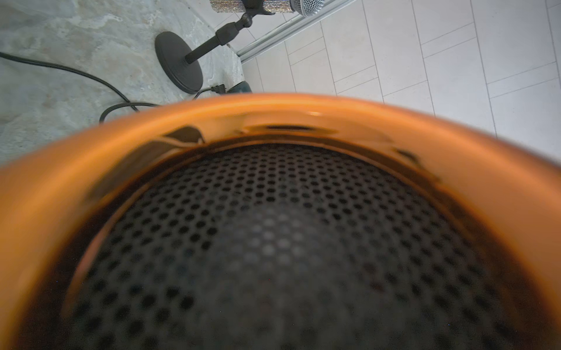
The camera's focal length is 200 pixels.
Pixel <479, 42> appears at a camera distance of 508 mm.
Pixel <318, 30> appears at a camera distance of 665 mm.
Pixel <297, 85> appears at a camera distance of 705 mm.
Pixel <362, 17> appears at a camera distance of 615 mm.
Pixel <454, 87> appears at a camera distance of 536 mm.
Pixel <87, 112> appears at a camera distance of 250 mm.
